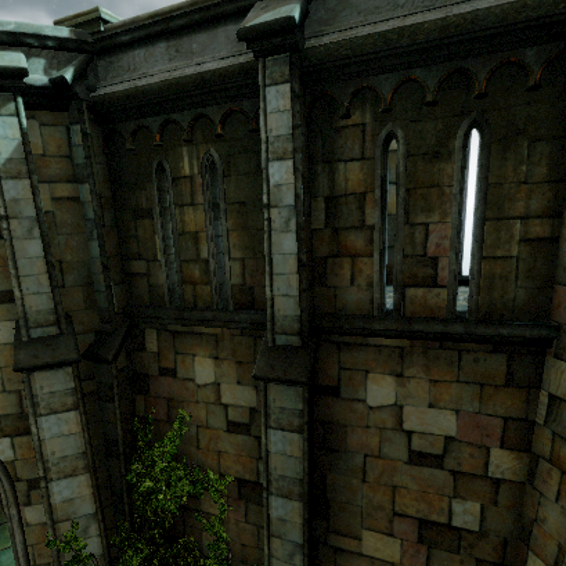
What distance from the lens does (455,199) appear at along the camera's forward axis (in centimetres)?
599

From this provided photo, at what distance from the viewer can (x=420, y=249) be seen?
20.5 feet

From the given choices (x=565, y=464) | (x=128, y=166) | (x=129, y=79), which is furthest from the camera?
(x=128, y=166)

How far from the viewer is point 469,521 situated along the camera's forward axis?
20.5 ft

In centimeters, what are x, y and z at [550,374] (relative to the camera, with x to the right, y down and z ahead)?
(332, 118, 573)

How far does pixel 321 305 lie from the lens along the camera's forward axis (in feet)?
22.5

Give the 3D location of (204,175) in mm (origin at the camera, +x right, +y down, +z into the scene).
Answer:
(-1279, -1668, 7202)

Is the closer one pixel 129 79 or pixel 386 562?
pixel 386 562

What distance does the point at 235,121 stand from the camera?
6916 millimetres

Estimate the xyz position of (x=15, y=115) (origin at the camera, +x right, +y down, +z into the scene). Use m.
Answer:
(-4.10, -2.52, 6.82)

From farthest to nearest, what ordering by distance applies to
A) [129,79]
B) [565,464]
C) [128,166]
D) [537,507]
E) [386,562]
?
[128,166], [129,79], [386,562], [537,507], [565,464]

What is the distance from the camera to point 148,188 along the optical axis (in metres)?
7.66

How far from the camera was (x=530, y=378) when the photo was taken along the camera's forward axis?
5.92m

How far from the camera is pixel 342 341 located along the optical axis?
6.77 m

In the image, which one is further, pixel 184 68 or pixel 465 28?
pixel 184 68

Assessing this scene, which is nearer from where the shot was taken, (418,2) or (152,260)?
(418,2)

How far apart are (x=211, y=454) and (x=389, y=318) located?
4.11 metres

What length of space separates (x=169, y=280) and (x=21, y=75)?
12.0 ft

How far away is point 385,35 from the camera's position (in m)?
5.74

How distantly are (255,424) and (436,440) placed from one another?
2.89 metres

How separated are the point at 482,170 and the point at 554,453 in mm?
3600

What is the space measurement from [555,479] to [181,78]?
7.36m

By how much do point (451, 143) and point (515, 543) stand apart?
17.9ft
